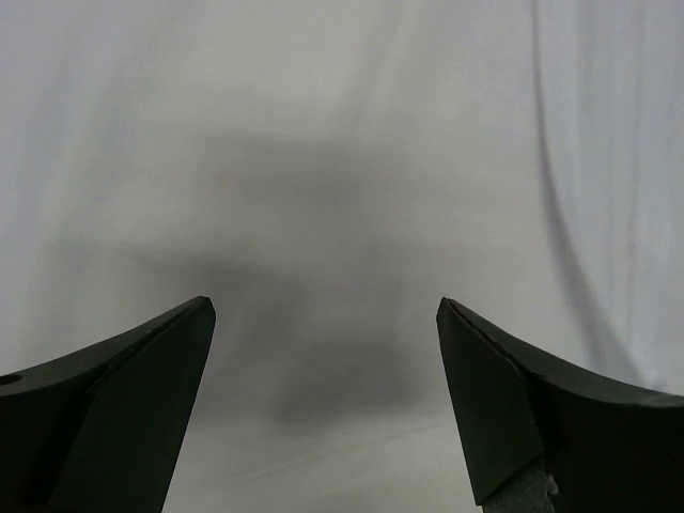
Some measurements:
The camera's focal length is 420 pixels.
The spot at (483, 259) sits 0.190 m from the camera.
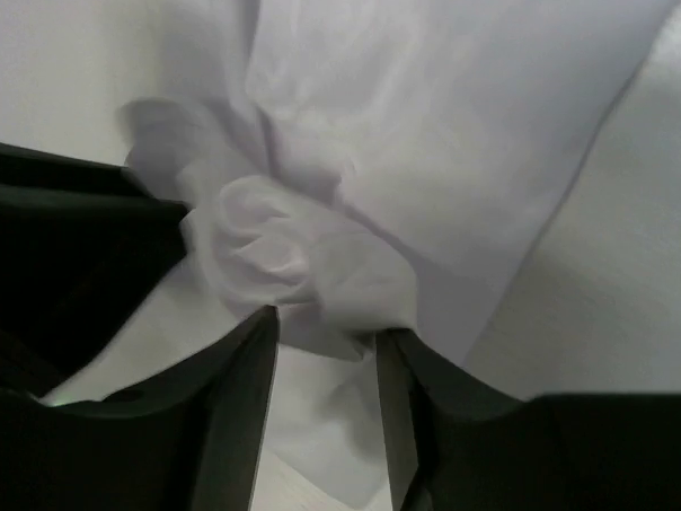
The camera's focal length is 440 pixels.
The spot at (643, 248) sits 0.143 m from the camera.
